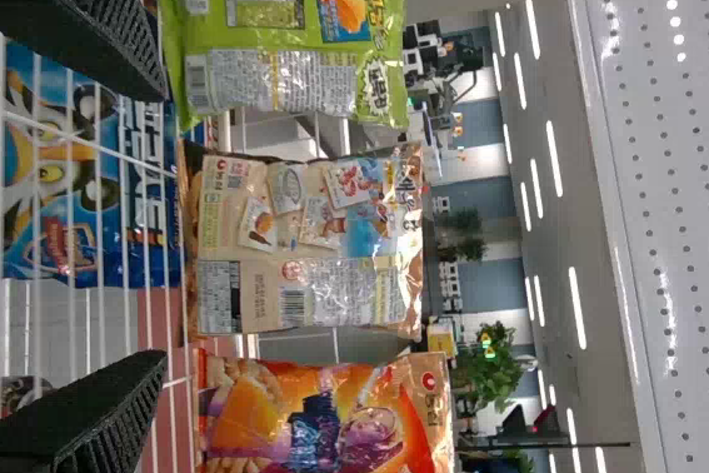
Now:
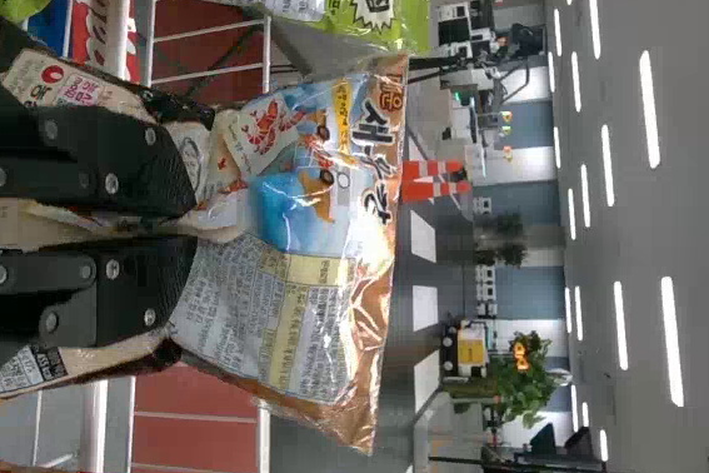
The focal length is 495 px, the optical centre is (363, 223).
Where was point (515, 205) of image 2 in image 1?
[472, 202]
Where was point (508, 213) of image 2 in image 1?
[466, 210]
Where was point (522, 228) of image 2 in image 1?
[480, 224]
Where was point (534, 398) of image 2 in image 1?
[503, 384]
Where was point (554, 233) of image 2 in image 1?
[511, 226]
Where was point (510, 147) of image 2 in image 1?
[463, 146]
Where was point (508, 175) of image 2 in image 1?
[463, 174]
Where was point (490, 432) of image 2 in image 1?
[465, 421]
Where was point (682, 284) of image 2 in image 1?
[626, 264]
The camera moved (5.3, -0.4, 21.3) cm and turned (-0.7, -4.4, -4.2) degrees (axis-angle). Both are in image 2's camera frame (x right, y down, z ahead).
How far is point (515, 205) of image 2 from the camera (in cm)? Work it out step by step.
Same point in image 1: (472, 202)
Lens distortion: small
Without the rotation = (472, 202) rotated by (0.7, 4.4, 4.2) degrees = (514, 205)
Shift in x = 514 - 515 = -1 px, too small to triangulate
Depth ≈ 710.0 cm
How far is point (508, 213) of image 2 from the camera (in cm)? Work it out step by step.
Same point in image 1: (466, 210)
Lens distortion: small
Without the rotation = (466, 210) rotated by (0.7, 4.4, 4.2) degrees = (507, 213)
Shift in x = 507 - 508 = -1 px, too small to triangulate
Depth ≈ 713.3 cm
